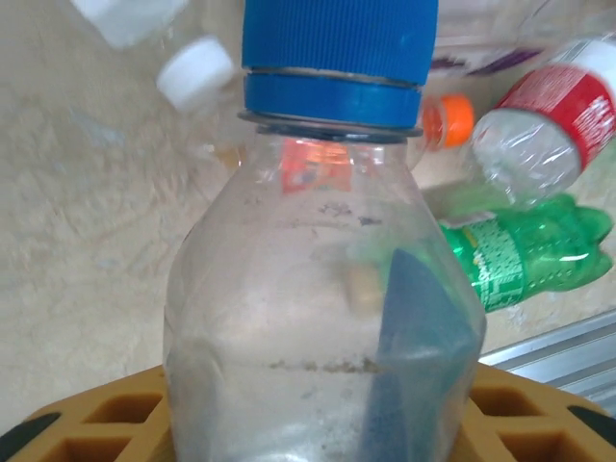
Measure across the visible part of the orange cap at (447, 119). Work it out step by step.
Physical span ≈ 2.8 cm
Endpoints: (444, 96), (452, 146)
Apparent span = √((452 − 444)² + (146 − 96)²) = 51 px
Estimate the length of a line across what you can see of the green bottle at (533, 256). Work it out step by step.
Physical span ≈ 4.8 cm
Endpoints: (523, 210), (541, 290)
Apparent span = √((541 − 523)² + (290 − 210)²) = 82 px
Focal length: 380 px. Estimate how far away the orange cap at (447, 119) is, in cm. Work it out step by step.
Depth = focal length × physical span / apparent span = 380 × 2.8 / 51 = 20.9 cm
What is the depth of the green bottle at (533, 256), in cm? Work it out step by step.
Depth = focal length × physical span / apparent span = 380 × 4.8 / 82 = 22.2 cm
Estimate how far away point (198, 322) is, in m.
0.061
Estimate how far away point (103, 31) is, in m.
0.193
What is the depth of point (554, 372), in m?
0.289
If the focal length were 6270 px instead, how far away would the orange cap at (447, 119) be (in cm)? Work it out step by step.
Depth = focal length × physical span / apparent span = 6270 × 2.8 / 51 = 344.2 cm
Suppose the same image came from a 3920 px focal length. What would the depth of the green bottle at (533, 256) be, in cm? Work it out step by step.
Depth = focal length × physical span / apparent span = 3920 × 4.8 / 82 = 229.5 cm
